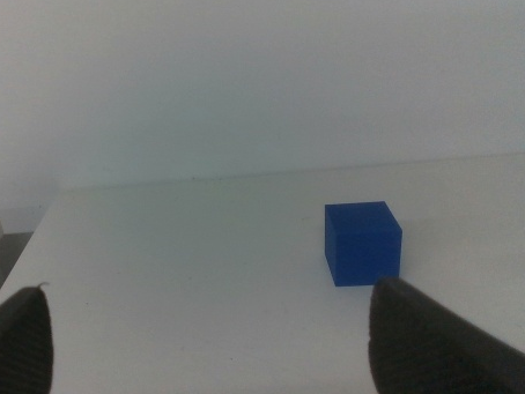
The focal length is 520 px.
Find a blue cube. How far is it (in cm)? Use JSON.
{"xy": [361, 225], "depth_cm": 40.4}
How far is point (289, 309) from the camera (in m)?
0.41
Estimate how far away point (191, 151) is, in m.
0.63
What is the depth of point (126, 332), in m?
0.40
